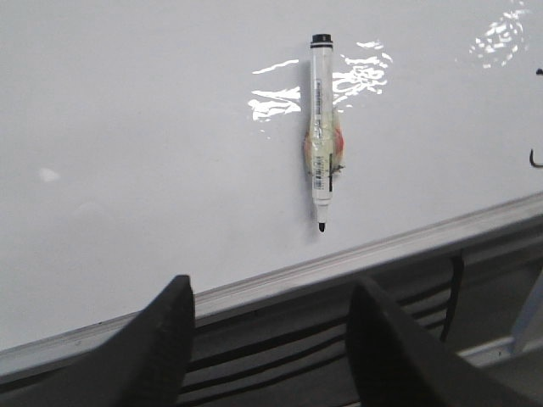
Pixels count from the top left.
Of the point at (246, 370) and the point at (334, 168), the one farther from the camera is the point at (246, 370).
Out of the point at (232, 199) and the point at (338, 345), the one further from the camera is the point at (338, 345).
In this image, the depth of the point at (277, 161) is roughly twelve inches.
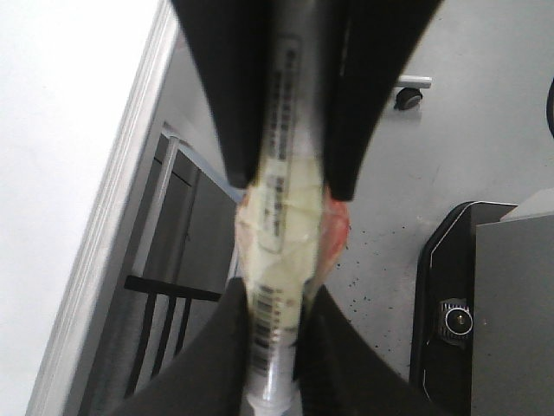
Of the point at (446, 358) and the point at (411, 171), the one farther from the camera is the point at (411, 171).
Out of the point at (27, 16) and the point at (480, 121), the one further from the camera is the point at (480, 121).
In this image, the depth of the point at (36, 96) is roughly ten inches.
